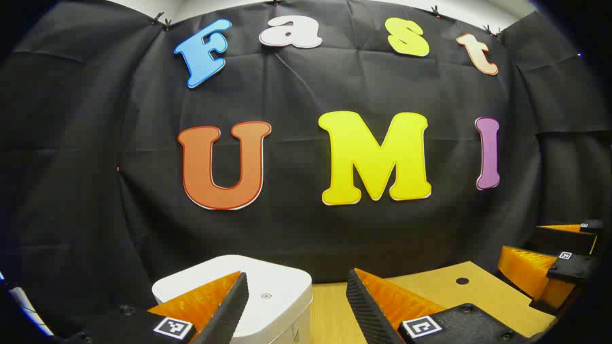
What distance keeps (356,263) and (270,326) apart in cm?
48.2

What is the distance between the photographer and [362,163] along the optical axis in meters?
0.584

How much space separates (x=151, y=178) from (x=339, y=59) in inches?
29.57

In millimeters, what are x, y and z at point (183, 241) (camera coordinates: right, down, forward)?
(-384, 242, 566)

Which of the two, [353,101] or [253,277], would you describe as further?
[353,101]

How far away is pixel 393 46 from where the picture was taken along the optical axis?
0.636m

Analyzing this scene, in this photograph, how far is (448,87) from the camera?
63.1 centimetres

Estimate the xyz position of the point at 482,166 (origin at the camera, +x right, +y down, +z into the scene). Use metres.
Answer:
(0.604, -0.034, 0.563)

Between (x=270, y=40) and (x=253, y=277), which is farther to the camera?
(x=270, y=40)

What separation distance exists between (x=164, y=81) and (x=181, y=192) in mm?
476

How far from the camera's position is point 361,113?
0.601 metres

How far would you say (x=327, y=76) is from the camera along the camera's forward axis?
61.7cm

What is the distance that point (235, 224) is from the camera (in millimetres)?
570

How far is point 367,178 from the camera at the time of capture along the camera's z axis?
0.580m

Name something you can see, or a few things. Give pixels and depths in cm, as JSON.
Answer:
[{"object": "white garbage bin", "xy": [270, 321], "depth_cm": 17.1}]

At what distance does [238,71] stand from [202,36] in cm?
30.2

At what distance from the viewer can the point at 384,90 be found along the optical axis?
61.2 cm

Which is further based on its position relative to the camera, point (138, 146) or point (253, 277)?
point (138, 146)
